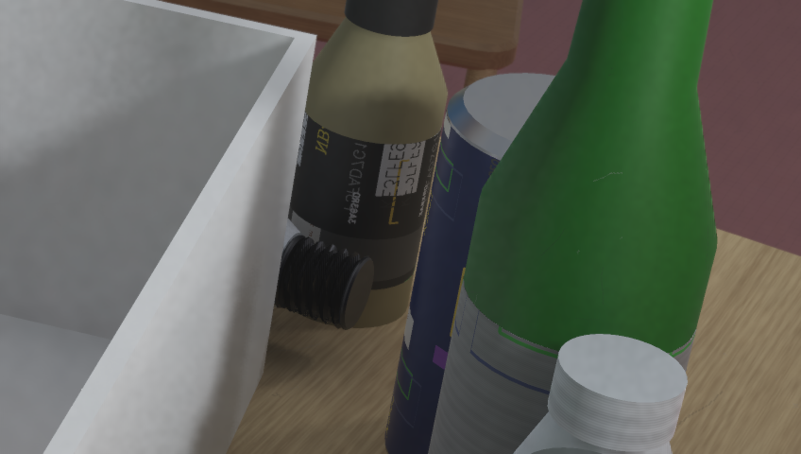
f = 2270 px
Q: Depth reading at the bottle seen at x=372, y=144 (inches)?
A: 29.5 inches.
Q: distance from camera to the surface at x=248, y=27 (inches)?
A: About 27.0 inches.
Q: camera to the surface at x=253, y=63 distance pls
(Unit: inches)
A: Estimated at 27.2 inches.
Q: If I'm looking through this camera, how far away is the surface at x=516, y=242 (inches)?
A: It's about 21.5 inches away.
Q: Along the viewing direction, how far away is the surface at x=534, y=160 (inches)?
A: 21.5 inches from the camera.
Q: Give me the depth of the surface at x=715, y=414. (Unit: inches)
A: The camera is 30.2 inches from the surface at x=715, y=414.
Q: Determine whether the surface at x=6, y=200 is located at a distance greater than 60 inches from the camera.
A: no
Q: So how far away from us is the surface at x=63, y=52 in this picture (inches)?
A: I'd say 27.6 inches.
